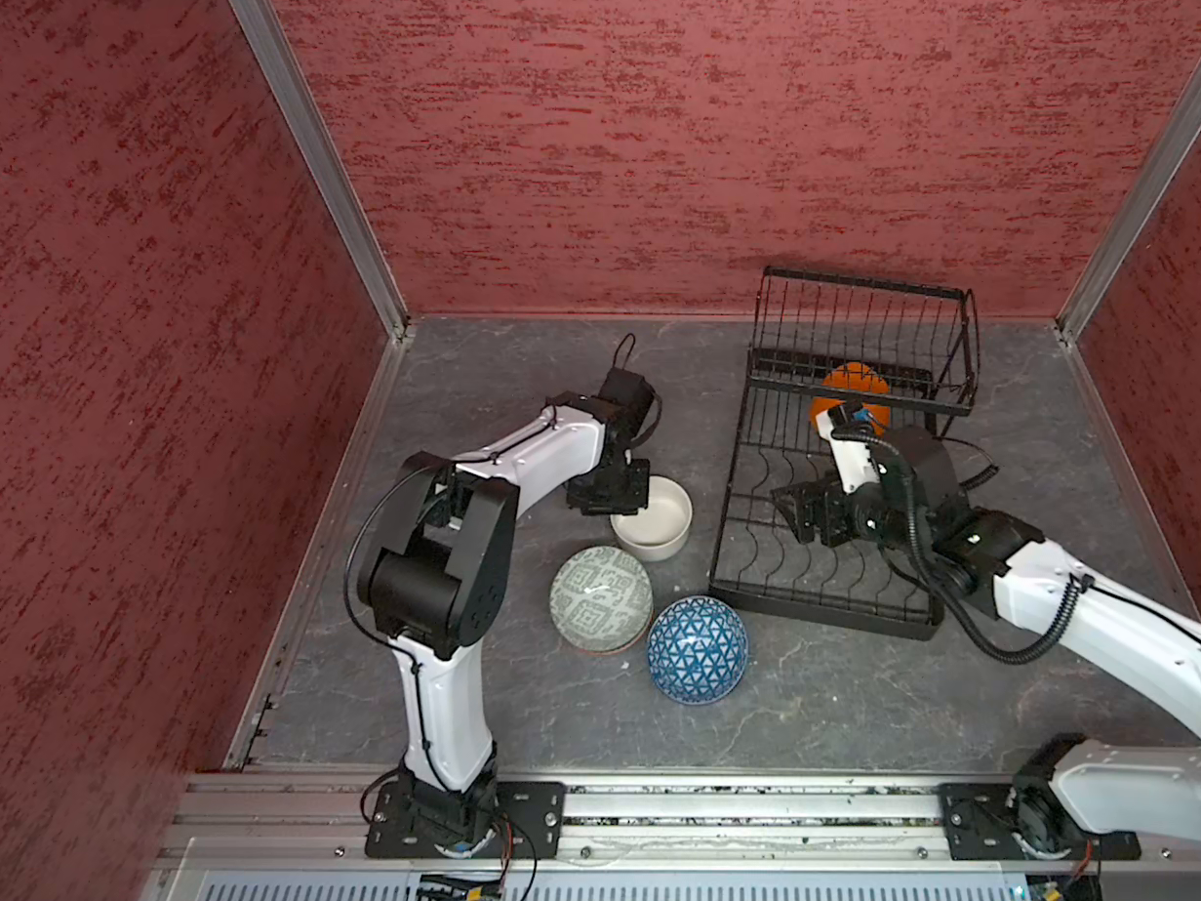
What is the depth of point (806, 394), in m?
0.848
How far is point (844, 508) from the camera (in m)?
0.738
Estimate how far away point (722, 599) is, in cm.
82.6
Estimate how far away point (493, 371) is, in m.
1.174
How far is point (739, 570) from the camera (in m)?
0.923
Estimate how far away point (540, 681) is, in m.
0.852
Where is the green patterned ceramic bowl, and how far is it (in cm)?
(603, 598), 87.0 cm
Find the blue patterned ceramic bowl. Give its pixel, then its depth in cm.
(698, 648), 84.5 cm
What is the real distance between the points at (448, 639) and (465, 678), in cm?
9.1
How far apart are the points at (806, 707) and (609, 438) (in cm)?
40.4
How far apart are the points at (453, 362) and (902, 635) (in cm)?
81.3
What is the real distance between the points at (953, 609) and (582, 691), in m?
0.473
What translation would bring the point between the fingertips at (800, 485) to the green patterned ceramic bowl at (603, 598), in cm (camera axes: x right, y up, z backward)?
-23.8, -14.4, -3.3
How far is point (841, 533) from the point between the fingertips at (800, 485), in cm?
10.5
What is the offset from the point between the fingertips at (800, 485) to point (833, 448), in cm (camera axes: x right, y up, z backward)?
2.3, 5.2, 8.9
